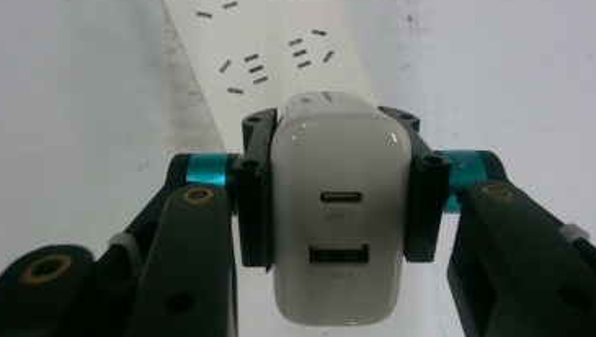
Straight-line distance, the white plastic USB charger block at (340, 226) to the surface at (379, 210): 1 centimetre.
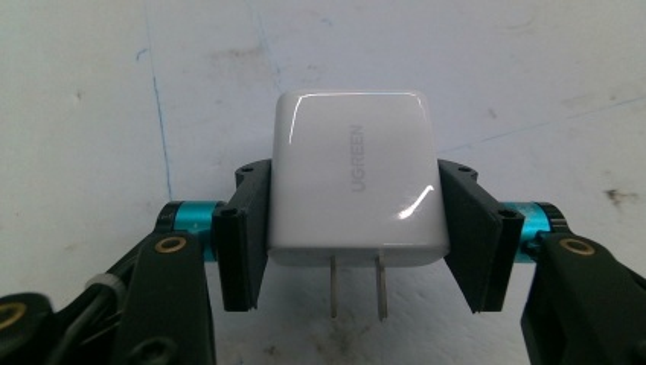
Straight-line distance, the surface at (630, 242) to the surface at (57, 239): 21 centimetres.
